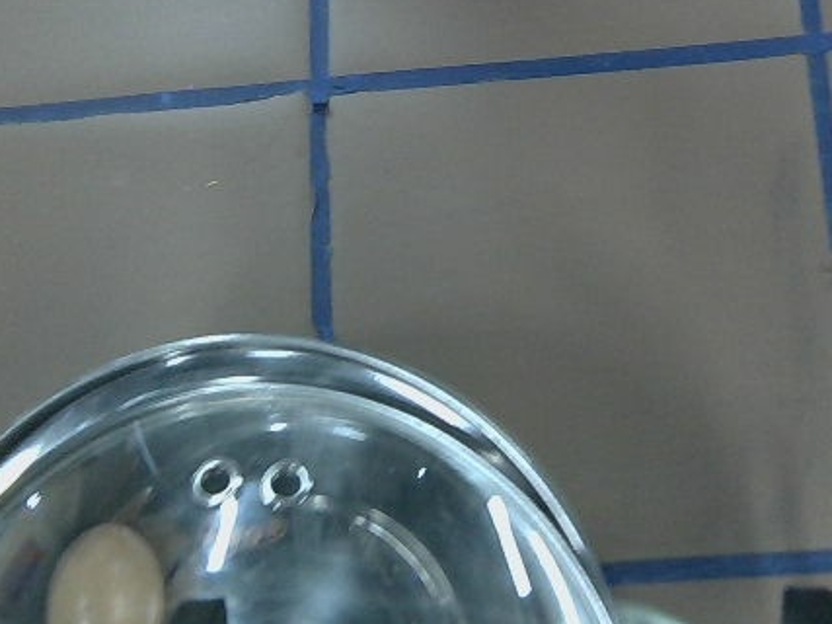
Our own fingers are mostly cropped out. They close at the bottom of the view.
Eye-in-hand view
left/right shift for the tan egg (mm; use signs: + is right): -137
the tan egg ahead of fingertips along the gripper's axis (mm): 178
